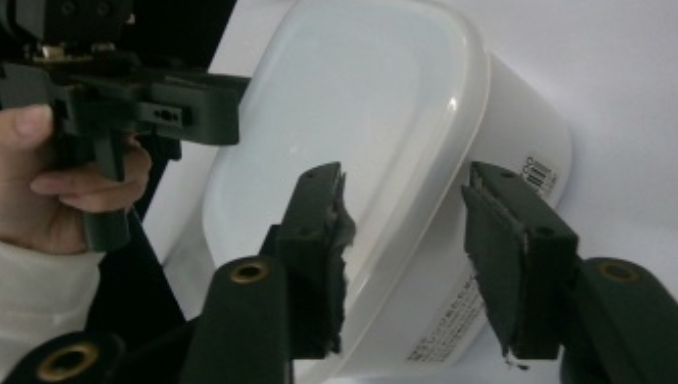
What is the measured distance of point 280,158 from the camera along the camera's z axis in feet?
0.519

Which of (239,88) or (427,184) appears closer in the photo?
(427,184)

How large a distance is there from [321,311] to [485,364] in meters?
0.095

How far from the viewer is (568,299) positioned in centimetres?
6.7

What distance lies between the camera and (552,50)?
155mm

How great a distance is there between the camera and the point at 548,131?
4.42 inches

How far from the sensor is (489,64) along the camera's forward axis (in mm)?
107

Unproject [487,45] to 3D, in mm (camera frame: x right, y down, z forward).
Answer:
(62, -61, 180)

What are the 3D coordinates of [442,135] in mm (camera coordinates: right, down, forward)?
(24, -13, 103)

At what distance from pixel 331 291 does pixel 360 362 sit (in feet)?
0.190

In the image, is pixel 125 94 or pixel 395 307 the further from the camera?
pixel 125 94

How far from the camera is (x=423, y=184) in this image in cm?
10.4

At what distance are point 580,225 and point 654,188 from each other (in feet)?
0.074

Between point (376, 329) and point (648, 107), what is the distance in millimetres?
102

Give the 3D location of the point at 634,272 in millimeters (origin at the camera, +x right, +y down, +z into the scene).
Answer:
(44, 12, 64)

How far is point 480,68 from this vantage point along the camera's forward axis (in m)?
0.103

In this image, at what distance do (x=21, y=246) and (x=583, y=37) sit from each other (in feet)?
0.997

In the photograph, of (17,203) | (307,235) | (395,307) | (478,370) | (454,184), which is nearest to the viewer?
(307,235)

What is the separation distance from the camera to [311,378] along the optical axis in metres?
0.104

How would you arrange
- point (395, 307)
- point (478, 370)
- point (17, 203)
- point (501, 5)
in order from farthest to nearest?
point (17, 203) > point (501, 5) > point (478, 370) > point (395, 307)

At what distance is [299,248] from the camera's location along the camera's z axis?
72 millimetres

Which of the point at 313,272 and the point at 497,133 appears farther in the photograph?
the point at 497,133

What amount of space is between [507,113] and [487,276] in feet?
0.153
